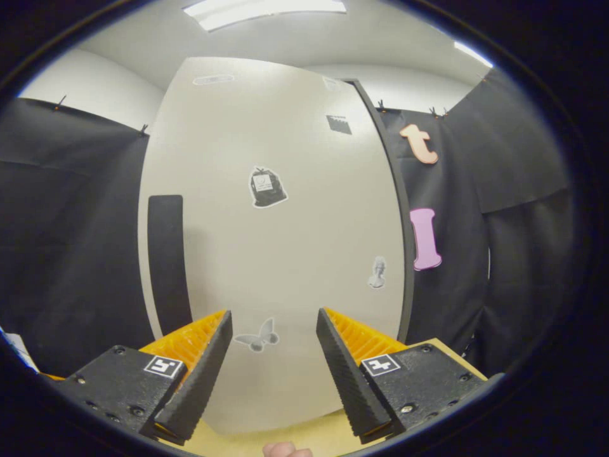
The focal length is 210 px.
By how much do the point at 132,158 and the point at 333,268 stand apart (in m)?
1.241

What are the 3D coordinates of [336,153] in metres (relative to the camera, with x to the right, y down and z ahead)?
(0.053, -0.131, 0.298)

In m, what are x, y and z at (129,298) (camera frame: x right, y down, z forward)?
(-0.830, 0.393, 0.666)

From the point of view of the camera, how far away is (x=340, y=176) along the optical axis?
0.965 feet

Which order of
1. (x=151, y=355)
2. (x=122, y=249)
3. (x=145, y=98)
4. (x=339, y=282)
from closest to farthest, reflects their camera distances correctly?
(x=151, y=355), (x=339, y=282), (x=122, y=249), (x=145, y=98)

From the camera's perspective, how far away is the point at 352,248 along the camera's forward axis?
0.287m

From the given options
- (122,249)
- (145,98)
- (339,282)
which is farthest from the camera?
(145,98)

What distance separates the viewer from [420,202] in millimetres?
867

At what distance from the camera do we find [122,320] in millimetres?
582

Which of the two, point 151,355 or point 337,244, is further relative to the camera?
point 337,244

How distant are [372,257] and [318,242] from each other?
0.304 ft

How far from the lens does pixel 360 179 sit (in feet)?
1.003

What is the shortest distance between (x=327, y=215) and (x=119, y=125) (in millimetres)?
1341

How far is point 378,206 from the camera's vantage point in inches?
12.22

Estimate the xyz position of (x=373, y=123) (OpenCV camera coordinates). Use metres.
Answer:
(0.145, -0.232, 0.340)

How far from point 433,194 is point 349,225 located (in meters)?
0.833

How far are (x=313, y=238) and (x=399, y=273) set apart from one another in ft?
0.565

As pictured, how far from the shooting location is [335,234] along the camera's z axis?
28.0 centimetres

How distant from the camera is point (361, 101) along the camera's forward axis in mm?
347

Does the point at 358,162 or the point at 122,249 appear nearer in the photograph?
the point at 358,162

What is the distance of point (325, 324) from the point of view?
0.132m

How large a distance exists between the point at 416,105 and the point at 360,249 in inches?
51.83

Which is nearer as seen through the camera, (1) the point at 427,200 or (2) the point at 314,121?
(2) the point at 314,121
